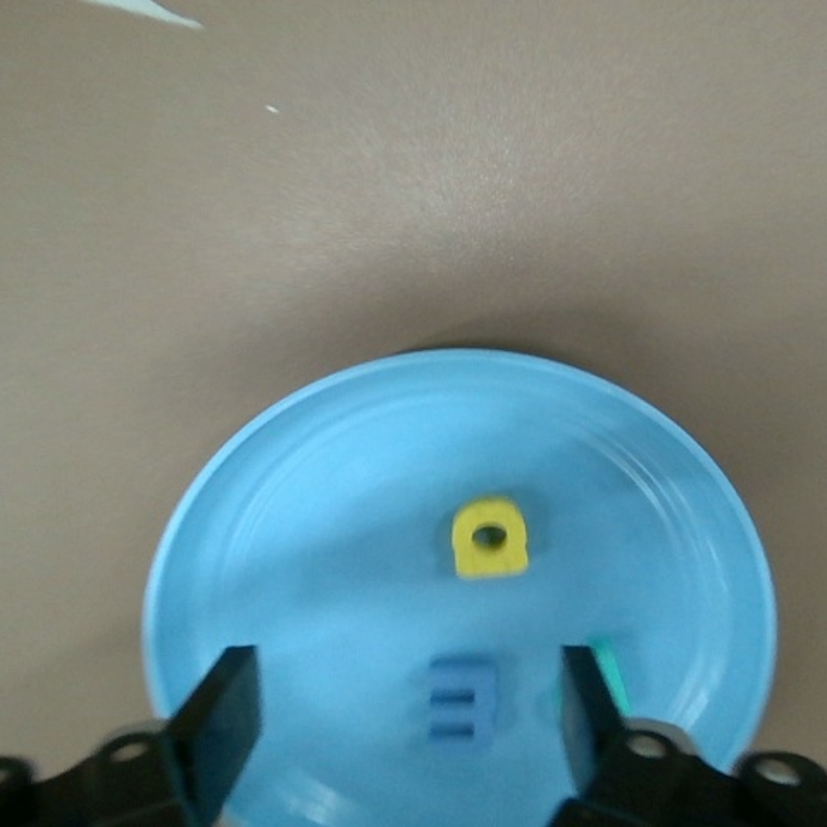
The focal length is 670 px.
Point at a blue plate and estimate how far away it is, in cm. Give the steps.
Pixel: (305, 543)
Edges: (149, 588), (771, 588)
Span in the image = 771 − 149 = 622 px
True span ≈ 19.0 cm
Depth = focal length × true span / span in the image = 670 × 19.0 / 622 = 20.5 cm
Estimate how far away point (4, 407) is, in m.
0.215
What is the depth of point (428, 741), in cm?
23.2
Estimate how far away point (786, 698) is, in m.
0.242
